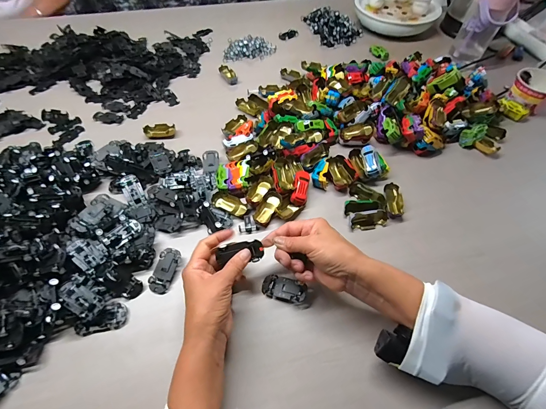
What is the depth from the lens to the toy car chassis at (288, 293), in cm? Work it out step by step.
Opposite edges: (261, 286), (310, 301)
True span across the line of sight ≈ 7.4 cm
Span in pixels = sqrt((310 - 261)^2 + (301 - 286)^2) = 51 px
Focal length ≈ 280 px
Depth = focal length * true span / span in pixels = 280 * 7.4 / 51 = 40.6 cm
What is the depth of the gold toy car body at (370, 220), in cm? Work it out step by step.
Opposite edges: (348, 223), (388, 218)
True span across the line of sight ≈ 6.7 cm
Span in pixels = sqrt((388 - 348)^2 + (223 - 218)^2) = 40 px
Depth = focal length * true span / span in pixels = 280 * 6.7 / 40 = 46.9 cm
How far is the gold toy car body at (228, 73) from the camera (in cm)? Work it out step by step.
Opposite edges: (220, 65), (237, 83)
True span across the line of sight ≈ 6.3 cm
Span in pixels = sqrt((237 - 220)^2 + (83 - 65)^2) = 25 px
Depth = focal length * true span / span in pixels = 280 * 6.3 / 25 = 70.6 cm
